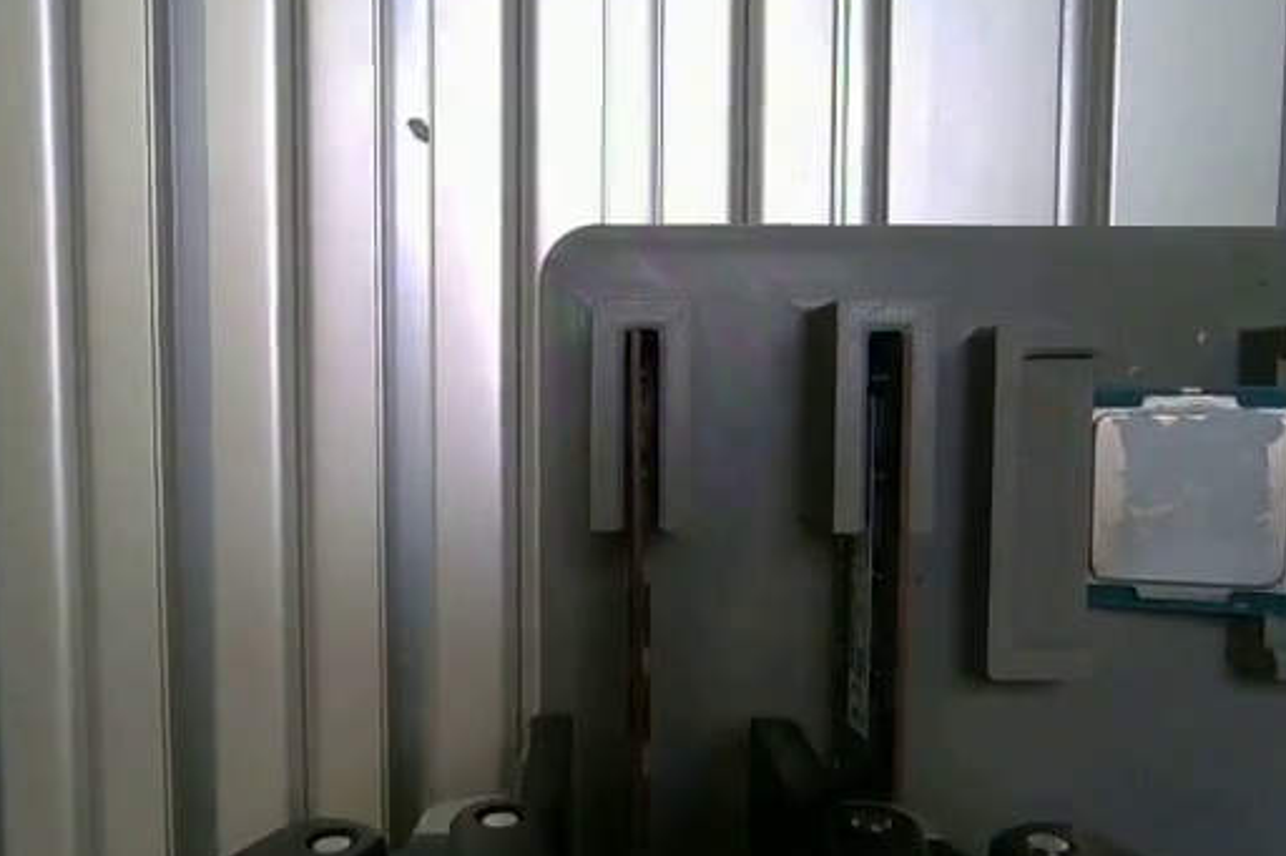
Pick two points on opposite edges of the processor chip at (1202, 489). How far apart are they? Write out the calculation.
Real size ≈ 3.6 cm
Opposite edges: (1198, 610), (1207, 392)
Apparent size = sqrt((1207 - 1198)^2 + (610 - 392)^2) = 218 px
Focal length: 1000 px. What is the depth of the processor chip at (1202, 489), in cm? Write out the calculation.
Distance from the camera = focal length * real size / apparent size = 1000 * 3.6 / 218 = 16.5 cm
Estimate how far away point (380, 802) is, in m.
0.180
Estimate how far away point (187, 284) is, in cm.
17.5
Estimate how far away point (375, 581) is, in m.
0.178
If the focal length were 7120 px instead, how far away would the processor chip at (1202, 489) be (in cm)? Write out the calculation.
Distance from the camera = focal length * real size / apparent size = 7120 * 3.6 / 218 = 117.6 cm
